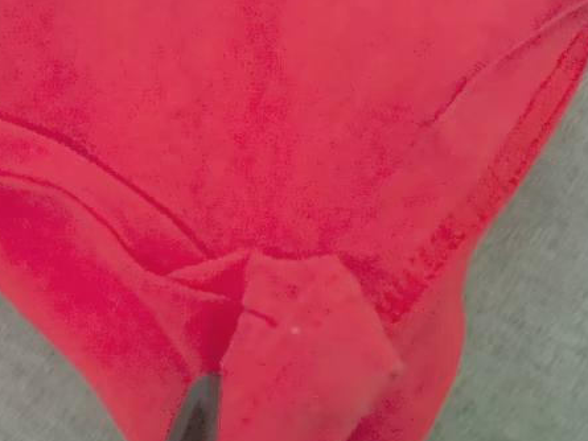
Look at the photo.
Camera-to-surface at <576, 421> range in millimeters? -> approx. 131 mm
Camera-to-surface at <143, 328> range in millimeters? -> approx. 126 mm
Camera-to-surface at <276, 200> range in millimeters? -> approx. 136 mm
Camera-to-surface at <571, 11> range in millimeters? -> approx. 145 mm
Camera-to-surface at <267, 211> range in millimeters? -> approx. 135 mm
Camera-to-surface at <381, 247> range in millimeters? -> approx. 127 mm
Could you estimate how far the surface at <97, 131> is from the camera in millimeters? -> approx. 141 mm
